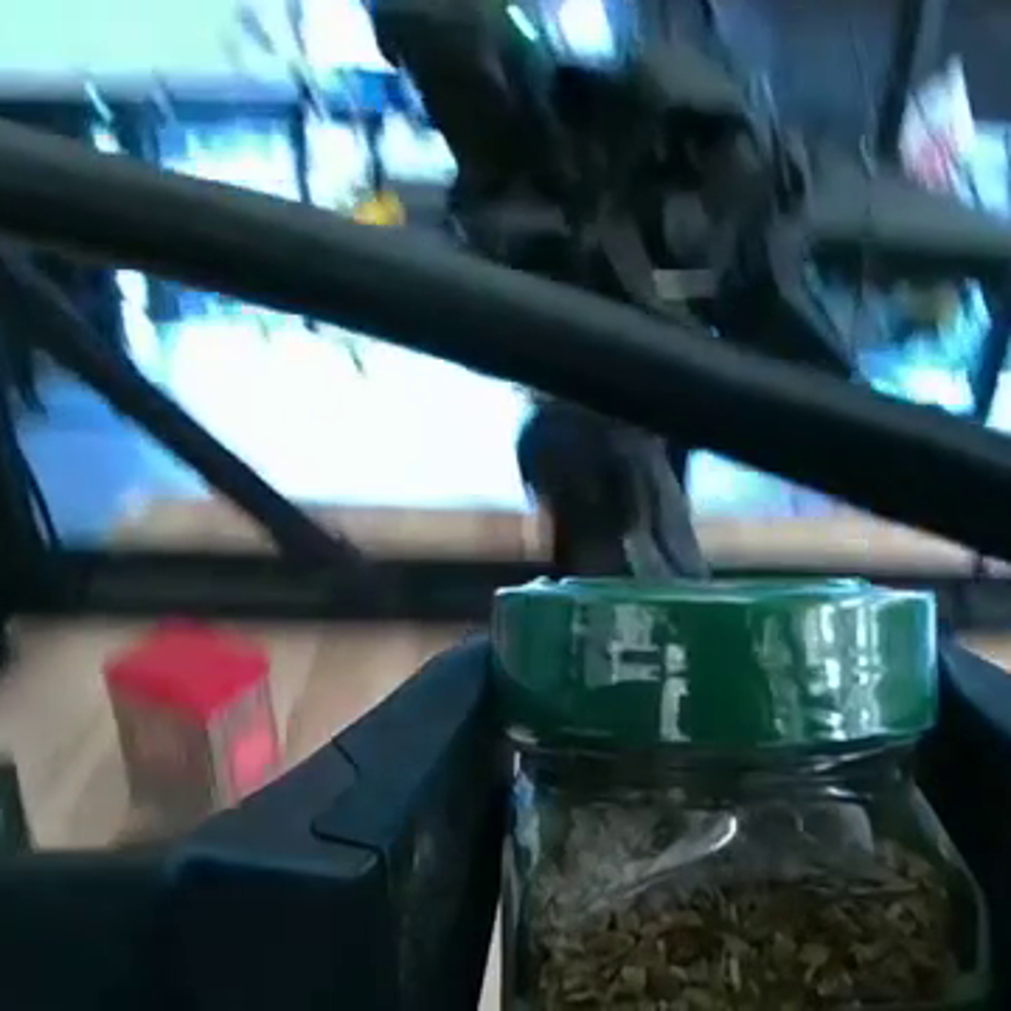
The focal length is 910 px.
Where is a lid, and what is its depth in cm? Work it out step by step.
Pixel: (714, 666)
Endpoints: (498, 662), (933, 662)
Apparent size = 933 - 498 = 435 px
Physical size ≈ 3.8 cm
Depth = focal length · physical size / apparent size = 910 · 3.8 / 435 = 7.9 cm
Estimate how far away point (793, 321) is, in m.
0.373
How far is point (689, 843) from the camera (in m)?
0.071
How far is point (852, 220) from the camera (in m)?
1.001
